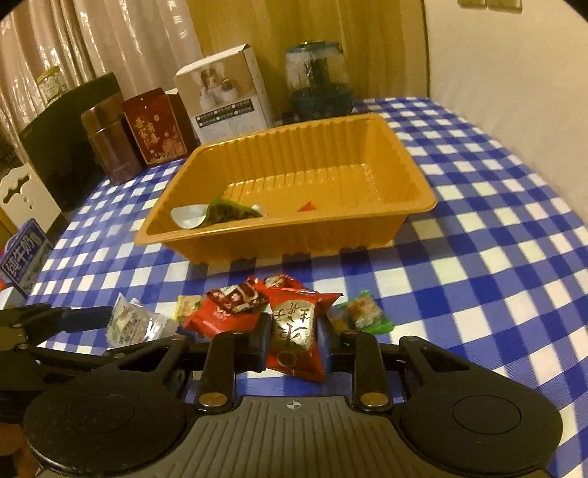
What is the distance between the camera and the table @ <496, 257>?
Approximately 8.2 in.
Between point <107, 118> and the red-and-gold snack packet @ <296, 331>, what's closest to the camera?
The red-and-gold snack packet @ <296, 331> sits closer.
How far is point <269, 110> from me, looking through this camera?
The camera is 19.5 in from point <269, 110>.
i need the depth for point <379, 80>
20.3 in from the camera.
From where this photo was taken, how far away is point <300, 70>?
15.9 in from the camera.
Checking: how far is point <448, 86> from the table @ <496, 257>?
roughly 18.0 in
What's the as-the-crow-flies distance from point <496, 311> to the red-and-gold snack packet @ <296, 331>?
It's about 6.6 in.
